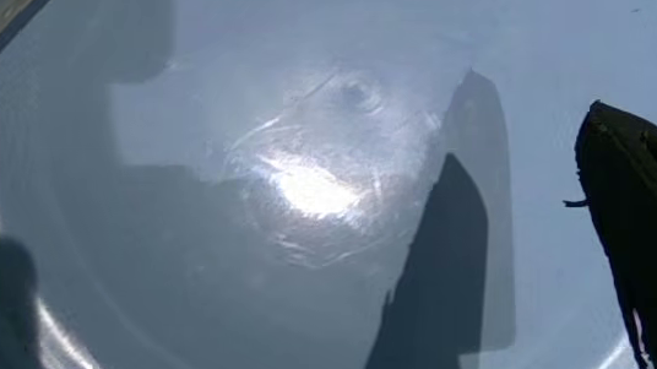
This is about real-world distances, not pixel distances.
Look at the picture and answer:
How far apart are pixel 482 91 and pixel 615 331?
51 mm

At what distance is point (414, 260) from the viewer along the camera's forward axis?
0.492 feet

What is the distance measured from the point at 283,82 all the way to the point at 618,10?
0.069 m

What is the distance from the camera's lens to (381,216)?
0.149m

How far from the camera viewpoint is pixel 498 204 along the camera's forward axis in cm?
15.5

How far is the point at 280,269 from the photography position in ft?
0.469

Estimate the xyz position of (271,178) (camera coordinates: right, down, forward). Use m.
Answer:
(-0.011, -0.001, 0.144)

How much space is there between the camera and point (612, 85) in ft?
0.538

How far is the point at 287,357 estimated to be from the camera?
0.141 meters

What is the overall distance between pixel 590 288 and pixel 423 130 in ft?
0.140

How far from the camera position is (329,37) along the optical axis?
0.151 metres

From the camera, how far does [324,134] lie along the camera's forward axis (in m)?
0.148

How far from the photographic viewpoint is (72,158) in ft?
0.441

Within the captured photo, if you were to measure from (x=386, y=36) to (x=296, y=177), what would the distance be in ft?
0.106

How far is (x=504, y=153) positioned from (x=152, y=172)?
0.217 feet

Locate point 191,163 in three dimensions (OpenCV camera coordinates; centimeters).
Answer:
(-2.5, -0.4, 14.1)

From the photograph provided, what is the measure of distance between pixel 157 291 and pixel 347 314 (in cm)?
3.4

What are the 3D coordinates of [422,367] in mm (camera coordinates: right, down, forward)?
(16, 33, 147)
